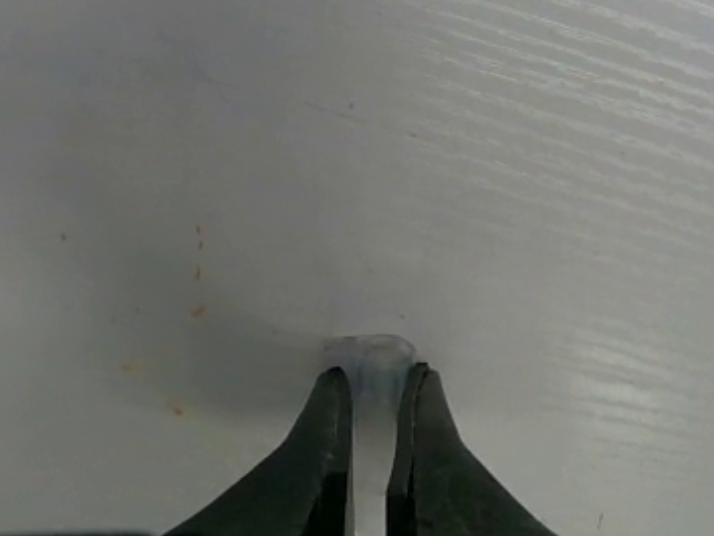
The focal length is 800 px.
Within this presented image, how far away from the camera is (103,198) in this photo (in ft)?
0.455

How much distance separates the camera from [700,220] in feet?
0.460

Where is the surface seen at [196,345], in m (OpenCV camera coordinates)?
(-0.029, 0.014, 0.149)

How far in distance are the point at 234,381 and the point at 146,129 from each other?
49mm

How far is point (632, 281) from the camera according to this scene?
14.4cm

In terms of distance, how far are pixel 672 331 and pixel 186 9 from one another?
0.104 metres

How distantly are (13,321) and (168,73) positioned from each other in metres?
0.054

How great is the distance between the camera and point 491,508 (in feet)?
0.271

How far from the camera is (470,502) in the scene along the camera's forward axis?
84mm

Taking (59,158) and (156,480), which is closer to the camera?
(59,158)

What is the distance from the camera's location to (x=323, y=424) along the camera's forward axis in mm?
115

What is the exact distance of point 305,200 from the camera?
0.139 m

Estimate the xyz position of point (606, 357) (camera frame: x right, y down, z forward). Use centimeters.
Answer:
(4.8, 1.7, 15.0)

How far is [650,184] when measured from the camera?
0.138 metres

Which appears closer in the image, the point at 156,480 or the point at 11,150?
the point at 11,150

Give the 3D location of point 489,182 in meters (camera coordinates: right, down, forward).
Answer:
(0.023, -0.015, 0.138)

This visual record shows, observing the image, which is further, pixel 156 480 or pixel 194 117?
pixel 156 480

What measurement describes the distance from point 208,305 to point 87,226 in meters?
0.025

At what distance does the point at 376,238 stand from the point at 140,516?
0.076 m

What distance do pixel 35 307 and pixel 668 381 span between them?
0.392 ft

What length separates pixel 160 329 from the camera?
0.148 meters
